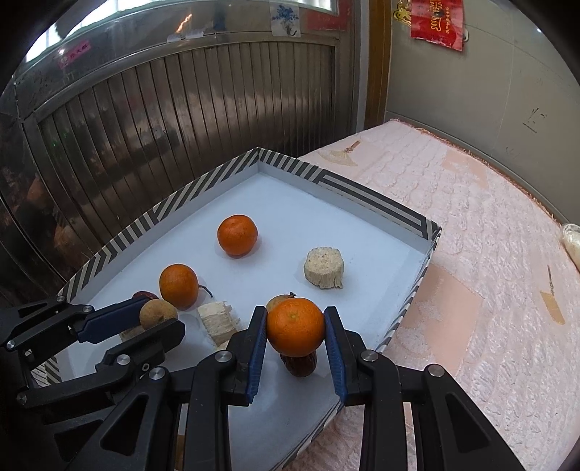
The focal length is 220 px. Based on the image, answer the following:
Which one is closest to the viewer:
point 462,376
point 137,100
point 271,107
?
point 462,376

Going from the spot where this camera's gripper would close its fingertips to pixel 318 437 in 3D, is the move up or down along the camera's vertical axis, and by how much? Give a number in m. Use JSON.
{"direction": "down", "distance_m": 0.071}

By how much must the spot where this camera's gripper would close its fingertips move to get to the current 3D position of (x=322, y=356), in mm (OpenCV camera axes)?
(19, 28, 3)

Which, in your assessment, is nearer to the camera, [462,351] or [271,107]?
[462,351]

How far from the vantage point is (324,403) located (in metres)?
0.113

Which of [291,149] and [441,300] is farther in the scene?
[291,149]

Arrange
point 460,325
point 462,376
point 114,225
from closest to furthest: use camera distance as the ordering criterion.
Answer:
1. point 462,376
2. point 460,325
3. point 114,225

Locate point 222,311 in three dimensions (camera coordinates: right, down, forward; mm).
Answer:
(-41, 33, 127)

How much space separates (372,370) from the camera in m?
0.069

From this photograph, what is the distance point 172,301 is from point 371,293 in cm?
14.7

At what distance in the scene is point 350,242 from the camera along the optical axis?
7.52 inches

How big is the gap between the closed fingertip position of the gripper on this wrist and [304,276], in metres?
0.048

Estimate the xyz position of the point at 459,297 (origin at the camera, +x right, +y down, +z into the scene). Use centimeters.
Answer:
(14.5, 3.6, 15.1)

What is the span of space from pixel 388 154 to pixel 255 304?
31.4 cm

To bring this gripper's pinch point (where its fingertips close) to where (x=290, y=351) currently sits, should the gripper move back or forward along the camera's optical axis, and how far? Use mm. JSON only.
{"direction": "back", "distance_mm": 26}

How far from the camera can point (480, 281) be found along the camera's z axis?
0.520 feet

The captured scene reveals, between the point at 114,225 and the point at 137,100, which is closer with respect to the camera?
the point at 137,100

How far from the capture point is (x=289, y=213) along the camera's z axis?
0.712 feet

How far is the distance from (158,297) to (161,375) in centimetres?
11.9

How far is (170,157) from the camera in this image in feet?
0.937

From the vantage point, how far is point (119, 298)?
16.1 centimetres

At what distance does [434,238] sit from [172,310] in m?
0.204

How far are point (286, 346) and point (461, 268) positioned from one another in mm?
182

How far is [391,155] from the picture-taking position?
1.020 feet

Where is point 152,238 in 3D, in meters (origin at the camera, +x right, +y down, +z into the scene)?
(-0.144, -0.018, 0.198)

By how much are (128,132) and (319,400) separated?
0.367 metres

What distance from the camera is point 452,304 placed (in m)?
0.148
